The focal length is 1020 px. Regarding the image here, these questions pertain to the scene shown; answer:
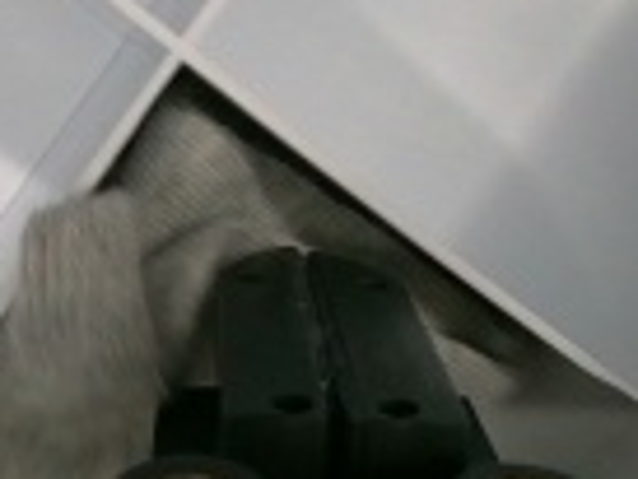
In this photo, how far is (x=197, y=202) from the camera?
0.395 ft

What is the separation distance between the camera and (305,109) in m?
0.148

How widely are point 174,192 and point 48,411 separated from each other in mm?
31

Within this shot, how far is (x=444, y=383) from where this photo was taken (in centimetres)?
8.4

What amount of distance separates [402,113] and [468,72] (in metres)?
0.011

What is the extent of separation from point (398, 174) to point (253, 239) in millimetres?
40

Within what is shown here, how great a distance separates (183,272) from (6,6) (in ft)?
0.159

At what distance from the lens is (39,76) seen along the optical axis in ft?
0.449

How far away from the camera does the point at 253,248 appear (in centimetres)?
11.7

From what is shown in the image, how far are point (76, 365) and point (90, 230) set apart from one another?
0.047ft

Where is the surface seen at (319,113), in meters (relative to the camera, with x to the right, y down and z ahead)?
(0.000, -0.018, 0.148)

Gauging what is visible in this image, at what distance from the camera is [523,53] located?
0.153 meters

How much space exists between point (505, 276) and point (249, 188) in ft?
0.158

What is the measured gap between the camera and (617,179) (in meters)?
0.143

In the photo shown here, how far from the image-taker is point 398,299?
97mm

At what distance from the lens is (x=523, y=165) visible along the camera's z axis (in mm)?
156

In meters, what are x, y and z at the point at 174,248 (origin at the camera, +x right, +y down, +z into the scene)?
(-0.017, 0.001, 0.115)

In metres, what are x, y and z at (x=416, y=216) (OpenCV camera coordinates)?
(0.014, -0.003, 0.155)
